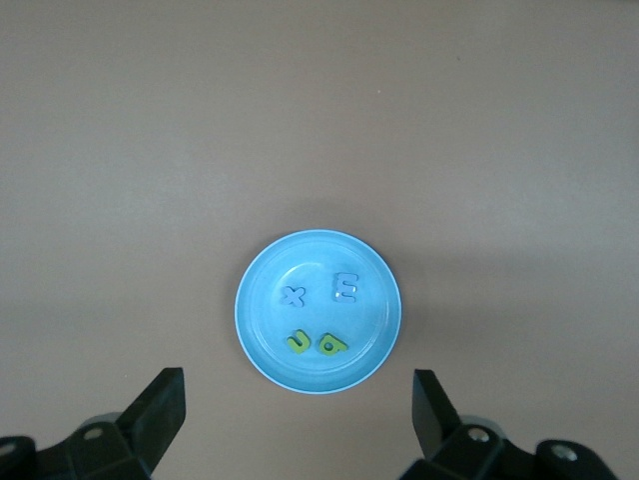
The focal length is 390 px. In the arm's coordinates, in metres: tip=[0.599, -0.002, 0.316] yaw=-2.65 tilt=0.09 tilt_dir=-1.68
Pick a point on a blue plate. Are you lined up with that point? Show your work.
Blue plate: pixel (318, 302)
Spot straight below the gripper: (301, 292)
Gap right in the picture ≈ 0.020 m
Gap up in the picture ≈ -0.014 m
Picture right, in the arm's axes = (cos(yaw), sin(yaw)) = (cos(-2.65), sin(-2.65)) = (-0.882, -0.472)
Picture up, in the arm's axes = (-sin(yaw), cos(yaw)) = (0.472, -0.882)
Move = gap right × picture right + gap up × picture up = 0.020 × (-0.882, -0.472) + (-0.014) × (0.472, -0.882) = (-0.024, 0.003) m
Target = tip + move = (0.599, -0.002) + (-0.024, 0.003) = (0.575, 0.001) m
Length of the move = √((-0.024)² + 0.003²) = 0.024 m
Lined up (within 0.02 m)? 0.024 ≥ 0.02, so no
